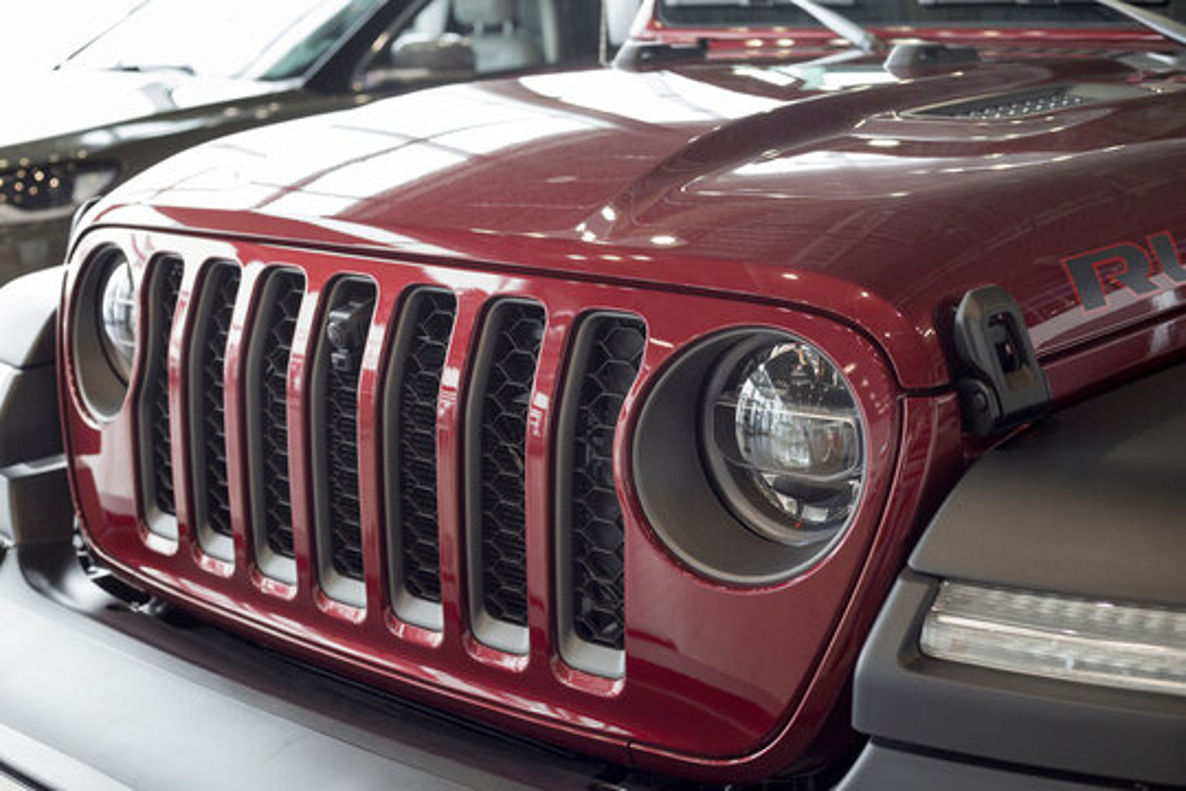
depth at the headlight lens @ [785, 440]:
207 centimeters
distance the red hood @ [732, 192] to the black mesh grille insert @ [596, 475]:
29 centimeters
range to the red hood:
220 centimeters
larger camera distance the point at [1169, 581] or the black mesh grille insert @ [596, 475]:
The black mesh grille insert @ [596, 475]
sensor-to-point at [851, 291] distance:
198 centimeters
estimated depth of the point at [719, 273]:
204 centimeters
